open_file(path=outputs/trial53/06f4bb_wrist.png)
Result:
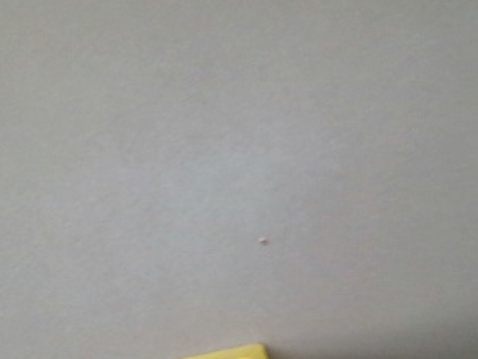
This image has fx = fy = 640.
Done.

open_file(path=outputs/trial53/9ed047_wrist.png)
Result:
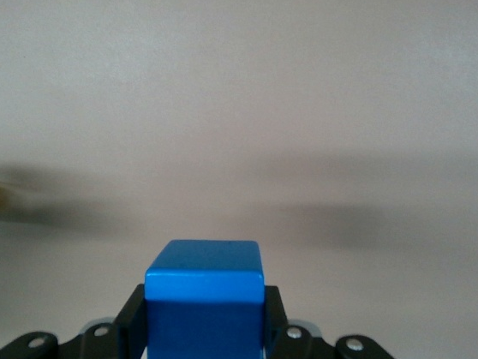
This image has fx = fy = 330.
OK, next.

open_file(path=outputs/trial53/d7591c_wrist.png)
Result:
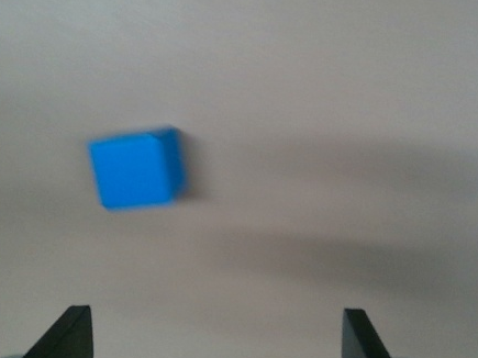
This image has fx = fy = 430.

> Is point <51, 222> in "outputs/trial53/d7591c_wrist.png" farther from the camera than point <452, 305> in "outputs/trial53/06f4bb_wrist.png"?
Yes
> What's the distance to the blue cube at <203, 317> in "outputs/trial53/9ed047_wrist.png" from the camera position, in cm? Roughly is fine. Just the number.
14
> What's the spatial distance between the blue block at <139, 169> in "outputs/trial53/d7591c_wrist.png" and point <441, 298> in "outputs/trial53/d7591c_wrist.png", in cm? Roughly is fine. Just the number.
26
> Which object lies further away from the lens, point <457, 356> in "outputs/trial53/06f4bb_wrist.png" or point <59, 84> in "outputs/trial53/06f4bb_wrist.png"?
point <59, 84> in "outputs/trial53/06f4bb_wrist.png"
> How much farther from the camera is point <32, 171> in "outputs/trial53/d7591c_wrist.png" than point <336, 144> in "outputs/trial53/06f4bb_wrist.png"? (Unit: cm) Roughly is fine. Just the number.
5
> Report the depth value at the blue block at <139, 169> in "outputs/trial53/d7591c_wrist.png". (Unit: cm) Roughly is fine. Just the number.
29
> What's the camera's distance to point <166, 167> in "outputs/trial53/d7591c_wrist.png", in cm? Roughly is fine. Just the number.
30
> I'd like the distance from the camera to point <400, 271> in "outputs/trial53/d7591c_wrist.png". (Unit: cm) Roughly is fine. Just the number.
34
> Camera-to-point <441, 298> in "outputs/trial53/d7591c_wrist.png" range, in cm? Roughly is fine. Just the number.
34
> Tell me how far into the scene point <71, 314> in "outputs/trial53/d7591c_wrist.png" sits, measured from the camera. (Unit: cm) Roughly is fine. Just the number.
14
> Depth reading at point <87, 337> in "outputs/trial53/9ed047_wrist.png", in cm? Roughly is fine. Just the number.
11
